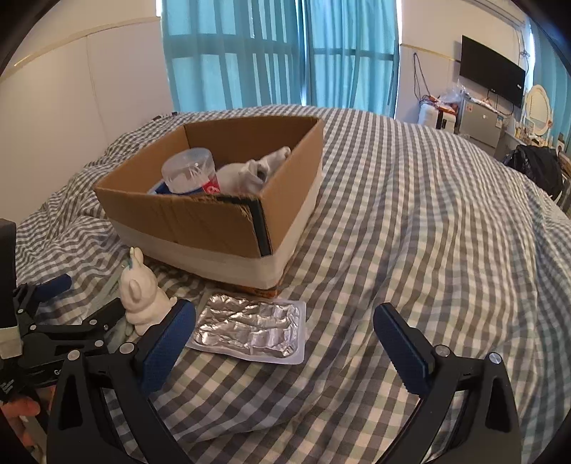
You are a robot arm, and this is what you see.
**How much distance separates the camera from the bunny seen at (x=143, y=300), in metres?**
Approximately 0.147 metres

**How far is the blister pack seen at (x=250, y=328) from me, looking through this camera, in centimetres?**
Approximately 15.8 centimetres

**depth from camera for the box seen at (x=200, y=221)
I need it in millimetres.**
Approximately 134 millimetres

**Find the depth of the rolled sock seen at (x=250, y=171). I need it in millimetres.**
Approximately 231 millimetres

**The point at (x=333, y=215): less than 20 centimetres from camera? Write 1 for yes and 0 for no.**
0

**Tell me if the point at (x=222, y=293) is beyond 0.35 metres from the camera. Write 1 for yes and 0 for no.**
0

